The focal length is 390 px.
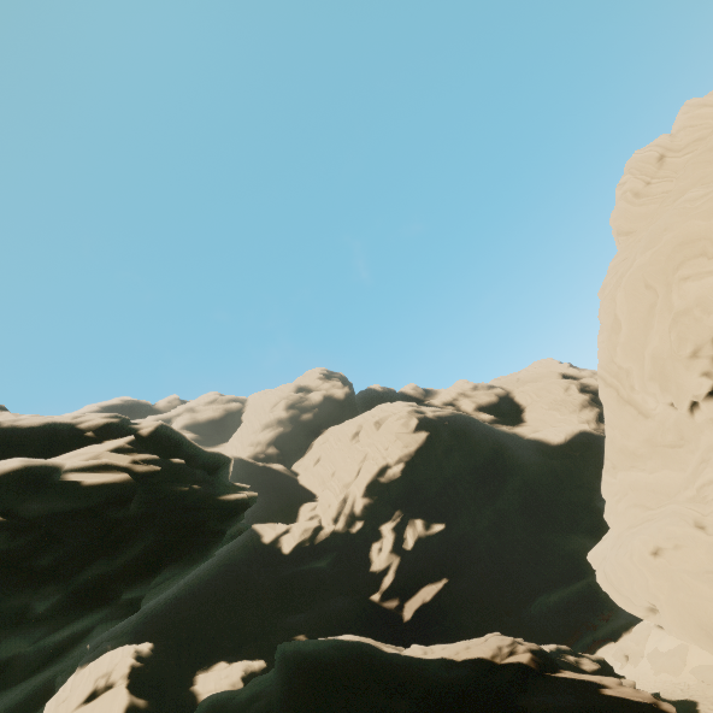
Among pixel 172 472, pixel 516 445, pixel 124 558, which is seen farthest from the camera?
pixel 516 445

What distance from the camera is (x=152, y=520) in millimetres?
8413

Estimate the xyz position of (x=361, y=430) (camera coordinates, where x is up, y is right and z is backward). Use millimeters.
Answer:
(-12554, 805, -64363)

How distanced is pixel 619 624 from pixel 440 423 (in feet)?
105

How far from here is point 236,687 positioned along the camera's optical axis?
31.0m

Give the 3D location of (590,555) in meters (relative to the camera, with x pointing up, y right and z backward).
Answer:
(-18.79, 21.91, -36.48)

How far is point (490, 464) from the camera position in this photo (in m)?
61.8

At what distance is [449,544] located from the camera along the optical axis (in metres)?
50.1

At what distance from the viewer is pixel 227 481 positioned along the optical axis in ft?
52.7

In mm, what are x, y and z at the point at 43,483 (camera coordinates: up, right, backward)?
(-2313, -5660, -6787)

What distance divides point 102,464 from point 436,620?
4719 centimetres

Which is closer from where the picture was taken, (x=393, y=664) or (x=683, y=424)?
(x=393, y=664)

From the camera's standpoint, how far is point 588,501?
61877 millimetres

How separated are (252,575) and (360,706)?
39.0 m

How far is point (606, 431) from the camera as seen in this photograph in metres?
31.1

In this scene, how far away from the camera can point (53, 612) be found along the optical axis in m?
6.96

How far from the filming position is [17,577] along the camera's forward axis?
20.5 ft

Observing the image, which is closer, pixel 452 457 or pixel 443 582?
pixel 443 582

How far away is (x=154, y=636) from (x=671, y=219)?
2206 inches

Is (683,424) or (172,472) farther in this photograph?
(683,424)

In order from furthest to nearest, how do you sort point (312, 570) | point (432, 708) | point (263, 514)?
point (263, 514), point (312, 570), point (432, 708)

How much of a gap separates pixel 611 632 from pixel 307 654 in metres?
44.8

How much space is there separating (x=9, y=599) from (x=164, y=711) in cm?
3316
